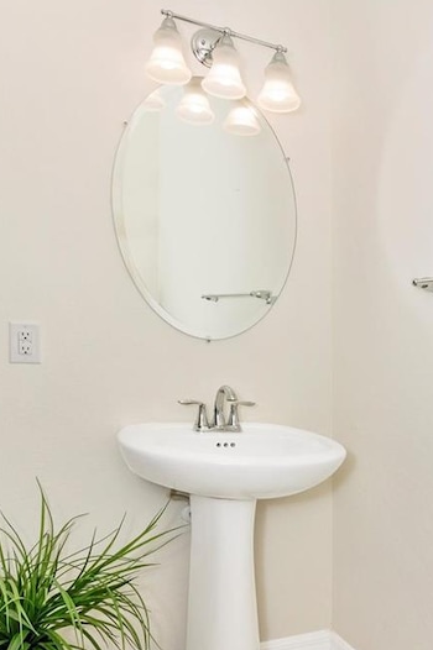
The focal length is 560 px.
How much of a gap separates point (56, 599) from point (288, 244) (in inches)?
49.7

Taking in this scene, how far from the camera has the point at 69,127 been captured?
1652 millimetres

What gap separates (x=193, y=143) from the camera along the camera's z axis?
1.79m

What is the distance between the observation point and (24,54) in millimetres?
1633

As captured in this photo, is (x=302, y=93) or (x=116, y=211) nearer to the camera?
(x=116, y=211)

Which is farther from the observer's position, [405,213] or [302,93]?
[302,93]

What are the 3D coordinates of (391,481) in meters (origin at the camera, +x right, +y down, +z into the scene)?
(0.50, 0.45, 1.52)

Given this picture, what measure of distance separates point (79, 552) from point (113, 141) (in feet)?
3.83

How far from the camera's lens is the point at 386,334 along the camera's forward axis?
1.61 meters

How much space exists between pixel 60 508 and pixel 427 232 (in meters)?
1.23

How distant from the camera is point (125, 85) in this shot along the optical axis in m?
1.73

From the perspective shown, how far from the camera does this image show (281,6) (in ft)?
6.44

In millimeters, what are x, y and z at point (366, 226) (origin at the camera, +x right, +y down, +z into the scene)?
(456, -283, 1742)

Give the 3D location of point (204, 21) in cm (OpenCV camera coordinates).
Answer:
(-3, -87, 184)

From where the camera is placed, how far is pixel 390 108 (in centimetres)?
167

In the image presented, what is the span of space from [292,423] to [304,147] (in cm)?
90

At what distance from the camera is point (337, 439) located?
1811 millimetres

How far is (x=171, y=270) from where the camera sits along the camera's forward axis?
1705 mm

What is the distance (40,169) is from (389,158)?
3.15 feet

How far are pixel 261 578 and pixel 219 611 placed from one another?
16.1 inches
